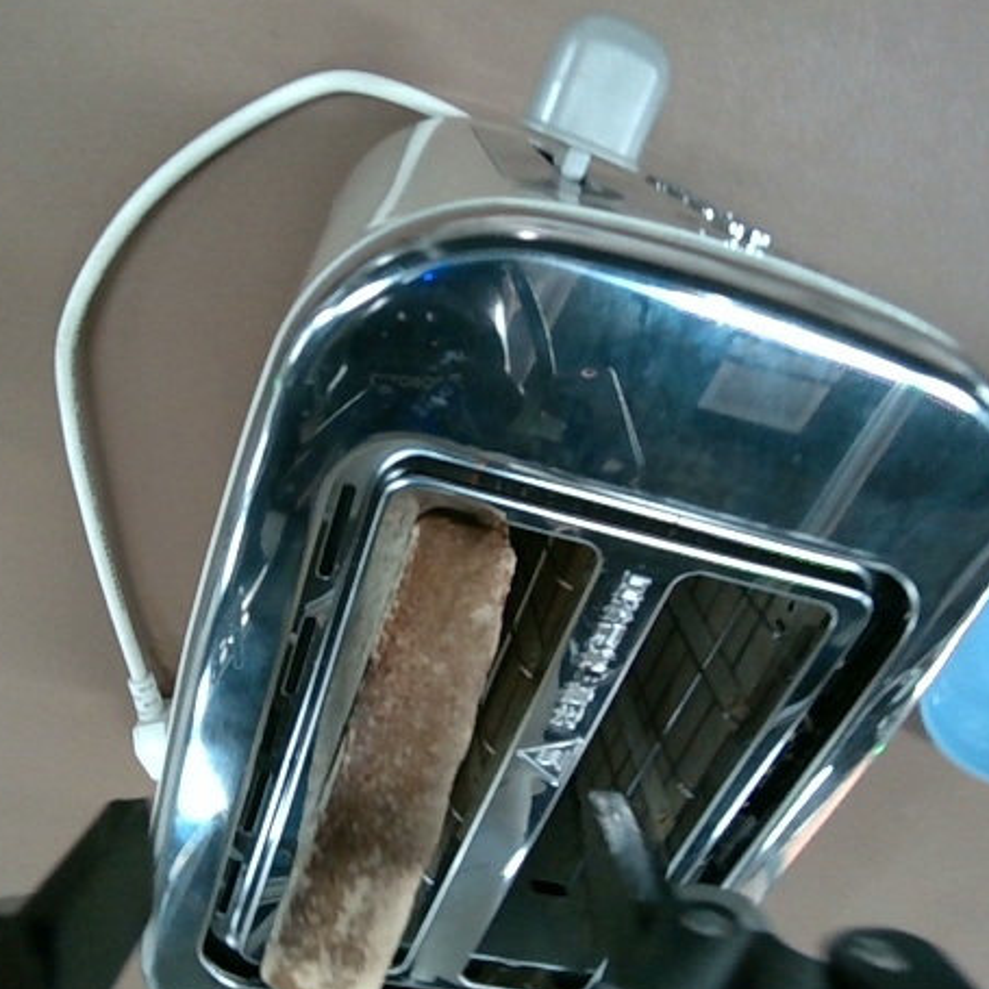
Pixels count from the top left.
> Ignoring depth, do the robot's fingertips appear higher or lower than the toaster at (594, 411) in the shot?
Lower
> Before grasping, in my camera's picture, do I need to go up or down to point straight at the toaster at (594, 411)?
Up
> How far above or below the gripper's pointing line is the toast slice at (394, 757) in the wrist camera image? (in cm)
3 centimeters up
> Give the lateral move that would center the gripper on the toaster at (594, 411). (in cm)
4 centimeters right
